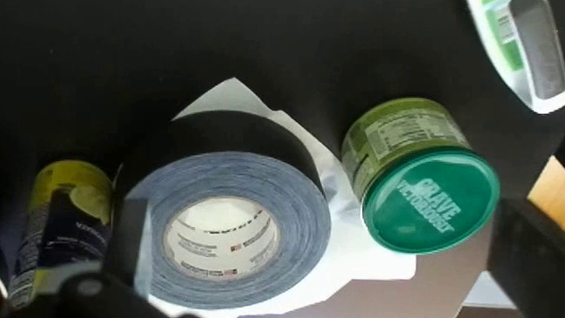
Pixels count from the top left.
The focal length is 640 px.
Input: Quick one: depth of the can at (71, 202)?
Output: Roughly 401 mm
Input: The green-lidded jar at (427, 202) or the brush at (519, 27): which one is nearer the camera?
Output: The brush
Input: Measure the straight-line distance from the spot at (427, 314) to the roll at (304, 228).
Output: Roughly 213 mm
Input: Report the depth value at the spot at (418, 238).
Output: Roughly 433 mm
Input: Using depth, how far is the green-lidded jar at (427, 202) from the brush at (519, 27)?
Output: Roughly 122 mm
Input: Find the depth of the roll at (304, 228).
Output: Roughly 447 mm
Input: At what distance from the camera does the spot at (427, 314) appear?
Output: Roughly 601 mm
